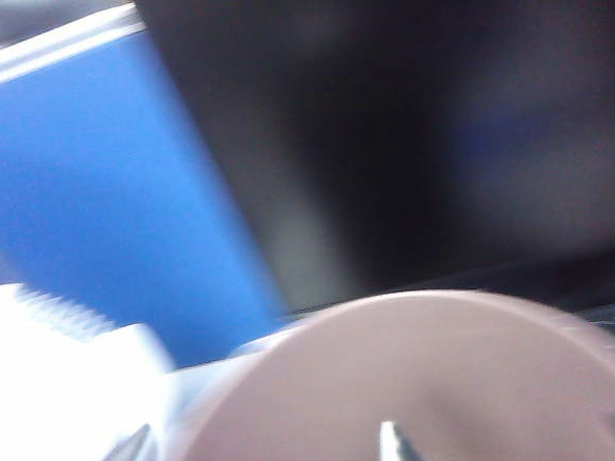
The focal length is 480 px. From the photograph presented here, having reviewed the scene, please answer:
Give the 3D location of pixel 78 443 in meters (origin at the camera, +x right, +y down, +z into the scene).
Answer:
(-0.181, 0.168, 0.379)

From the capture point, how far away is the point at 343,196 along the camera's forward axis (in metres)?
0.35

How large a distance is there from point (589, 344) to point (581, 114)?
175mm

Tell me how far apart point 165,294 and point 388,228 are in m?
0.36

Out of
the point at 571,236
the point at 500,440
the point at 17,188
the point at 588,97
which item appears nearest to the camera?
the point at 500,440

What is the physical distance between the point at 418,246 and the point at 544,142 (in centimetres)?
11.5

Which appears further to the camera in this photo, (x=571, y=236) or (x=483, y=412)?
(x=571, y=236)

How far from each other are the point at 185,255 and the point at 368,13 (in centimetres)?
38.4

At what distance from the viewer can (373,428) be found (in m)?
0.28

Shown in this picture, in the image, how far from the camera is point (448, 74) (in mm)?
290

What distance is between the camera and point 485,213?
352 millimetres

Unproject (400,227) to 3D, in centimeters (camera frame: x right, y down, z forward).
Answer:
(7.1, -0.2, 36.4)

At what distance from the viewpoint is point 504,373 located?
9.24 inches

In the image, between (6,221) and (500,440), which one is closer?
(500,440)

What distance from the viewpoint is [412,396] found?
0.27 metres

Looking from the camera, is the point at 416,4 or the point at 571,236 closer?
the point at 416,4

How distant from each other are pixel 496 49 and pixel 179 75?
19.1 centimetres

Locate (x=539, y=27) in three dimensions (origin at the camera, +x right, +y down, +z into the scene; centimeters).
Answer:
(13.2, -11.5, 27.2)

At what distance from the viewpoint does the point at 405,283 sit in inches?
15.72

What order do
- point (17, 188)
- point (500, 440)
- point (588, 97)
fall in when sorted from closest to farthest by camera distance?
1. point (500, 440)
2. point (588, 97)
3. point (17, 188)

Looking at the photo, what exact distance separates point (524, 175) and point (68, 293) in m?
0.56

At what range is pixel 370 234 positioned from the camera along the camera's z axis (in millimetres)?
368

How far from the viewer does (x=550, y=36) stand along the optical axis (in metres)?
0.28
